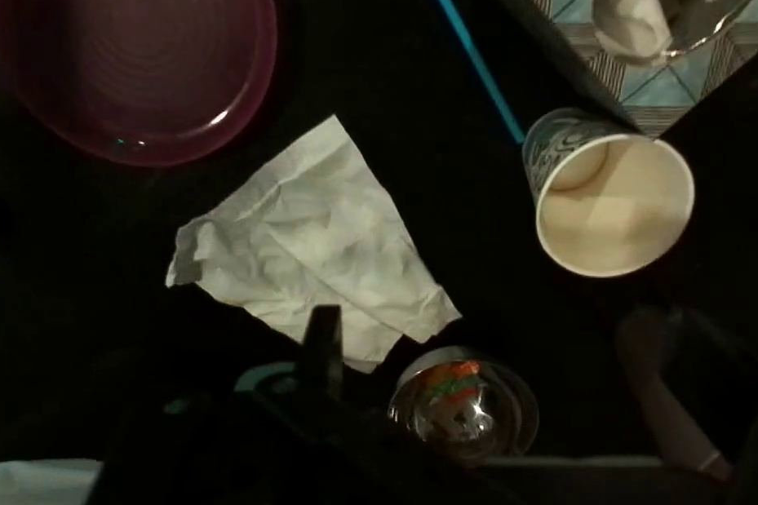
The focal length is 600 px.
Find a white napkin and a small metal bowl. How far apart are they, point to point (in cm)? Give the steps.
White napkin: pixel (298, 246), depth ≈ 45.9 cm
Small metal bowl: pixel (465, 404), depth ≈ 50.9 cm
Gap in the image plane ≈ 18.9 cm
Depth gap = 50.9 - 45.9 = 5.0 cm
Straight-line distance = √(gap in the image plane² + depth gap²) = √(18.9² + 5.0²) = 19.6 cm
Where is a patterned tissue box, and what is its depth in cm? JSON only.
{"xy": [657, 91], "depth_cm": 28.8}
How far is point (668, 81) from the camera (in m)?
0.285
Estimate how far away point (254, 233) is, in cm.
45.4
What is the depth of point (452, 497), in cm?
7.9
